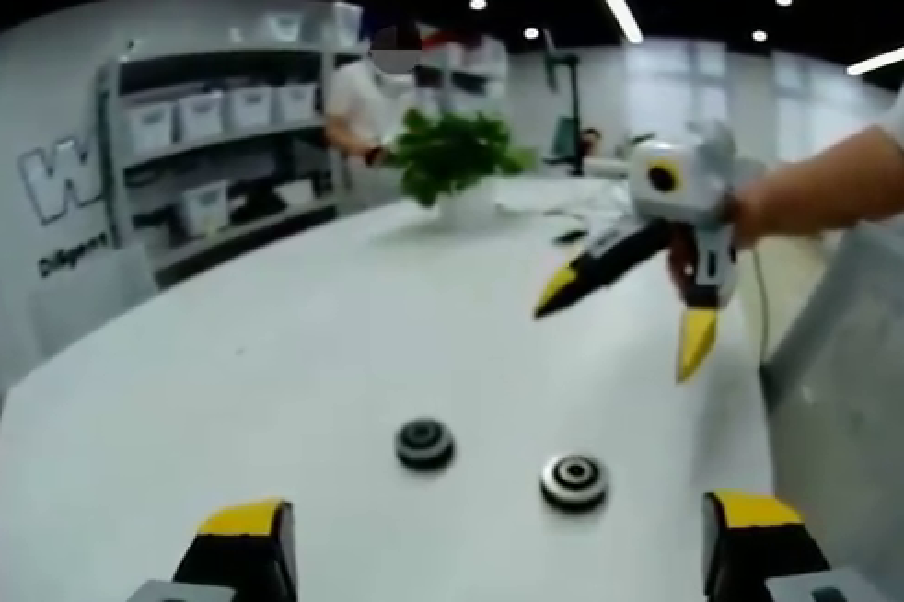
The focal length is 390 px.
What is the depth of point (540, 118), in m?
4.713
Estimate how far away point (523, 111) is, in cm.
477.8
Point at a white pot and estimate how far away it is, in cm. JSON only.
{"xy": [470, 208], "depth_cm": 90.7}
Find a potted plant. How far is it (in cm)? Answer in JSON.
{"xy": [450, 153], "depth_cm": 81.6}
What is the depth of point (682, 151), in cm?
23.4
